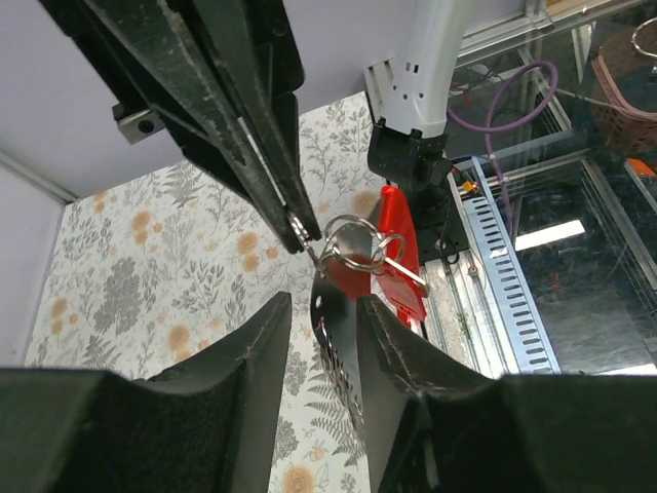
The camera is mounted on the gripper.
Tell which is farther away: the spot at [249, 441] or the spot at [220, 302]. The spot at [220, 302].
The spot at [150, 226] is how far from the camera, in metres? Approximately 0.754 m.
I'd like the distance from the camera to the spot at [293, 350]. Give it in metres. Approximately 0.540 m.
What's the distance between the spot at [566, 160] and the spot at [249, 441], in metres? Approximately 0.584 m.
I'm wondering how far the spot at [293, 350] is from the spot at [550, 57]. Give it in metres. Approximately 0.591 m.
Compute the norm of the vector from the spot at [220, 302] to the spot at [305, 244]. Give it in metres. Approximately 0.532 m.
